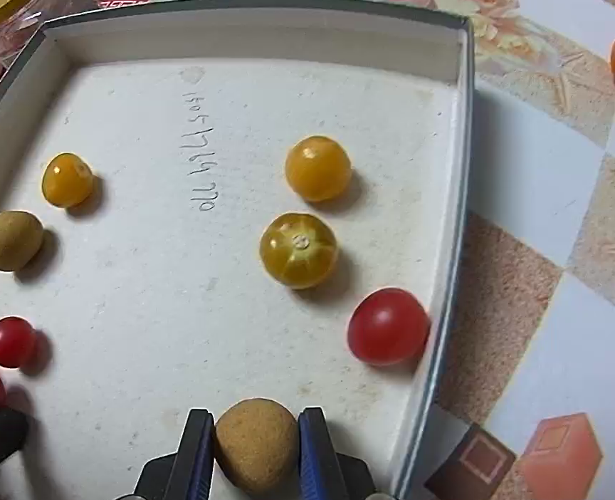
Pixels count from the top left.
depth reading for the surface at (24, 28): 13.6 in
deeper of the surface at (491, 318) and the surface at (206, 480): the surface at (491, 318)
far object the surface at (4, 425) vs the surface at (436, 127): the surface at (436, 127)
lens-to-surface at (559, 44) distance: 6.9 in
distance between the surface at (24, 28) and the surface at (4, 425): 16.5 in
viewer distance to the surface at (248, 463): 3.9 in
